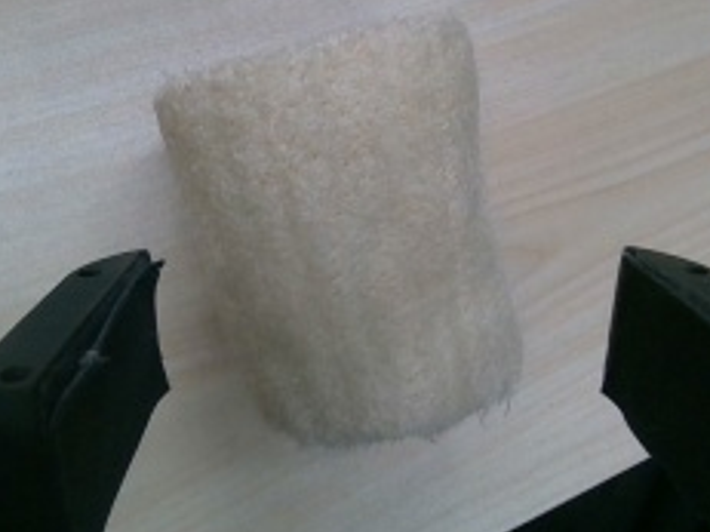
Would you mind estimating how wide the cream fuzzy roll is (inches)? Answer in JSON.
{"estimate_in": 2.2}
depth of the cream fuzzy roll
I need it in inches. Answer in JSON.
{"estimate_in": 4.5}
